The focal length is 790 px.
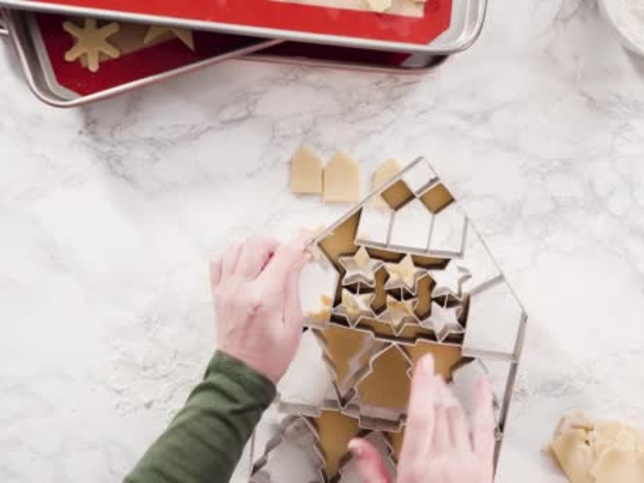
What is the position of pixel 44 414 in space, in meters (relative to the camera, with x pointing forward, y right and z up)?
(0.78, -0.27, -0.17)

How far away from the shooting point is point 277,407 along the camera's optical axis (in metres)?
0.75

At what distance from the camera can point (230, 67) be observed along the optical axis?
78 centimetres

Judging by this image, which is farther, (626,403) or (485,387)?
(626,403)

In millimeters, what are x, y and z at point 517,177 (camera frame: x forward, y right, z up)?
(776, 194, 64)

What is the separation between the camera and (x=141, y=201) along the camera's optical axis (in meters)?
0.78

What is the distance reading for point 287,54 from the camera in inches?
29.6

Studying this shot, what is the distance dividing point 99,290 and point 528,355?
1.40 ft

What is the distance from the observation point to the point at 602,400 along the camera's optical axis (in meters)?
0.77

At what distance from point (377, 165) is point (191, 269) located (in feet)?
0.69

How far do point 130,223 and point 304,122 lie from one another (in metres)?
0.20

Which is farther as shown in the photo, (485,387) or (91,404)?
(91,404)

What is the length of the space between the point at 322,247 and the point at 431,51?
0.20 metres

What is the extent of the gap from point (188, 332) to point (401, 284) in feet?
0.79

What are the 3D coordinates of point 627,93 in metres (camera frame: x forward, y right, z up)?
(0.78, 0.31, 0.15)

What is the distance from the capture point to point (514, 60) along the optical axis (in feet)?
2.55

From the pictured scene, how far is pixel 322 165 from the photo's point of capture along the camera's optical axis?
777 millimetres

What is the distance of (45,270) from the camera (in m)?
0.78

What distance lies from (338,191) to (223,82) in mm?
155

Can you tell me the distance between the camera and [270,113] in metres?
0.78
